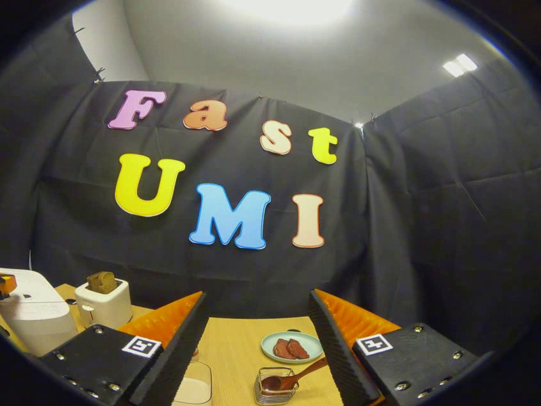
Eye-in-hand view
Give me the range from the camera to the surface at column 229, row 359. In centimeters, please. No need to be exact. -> around 41 centimeters
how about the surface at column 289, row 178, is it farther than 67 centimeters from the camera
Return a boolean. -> true
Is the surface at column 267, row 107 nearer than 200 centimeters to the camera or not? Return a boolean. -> true
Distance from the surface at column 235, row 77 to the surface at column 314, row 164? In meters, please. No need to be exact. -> around 1.95 meters
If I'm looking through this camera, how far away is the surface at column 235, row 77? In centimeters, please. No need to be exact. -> around 209 centimeters
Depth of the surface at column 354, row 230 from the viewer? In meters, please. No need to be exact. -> around 1.02 meters
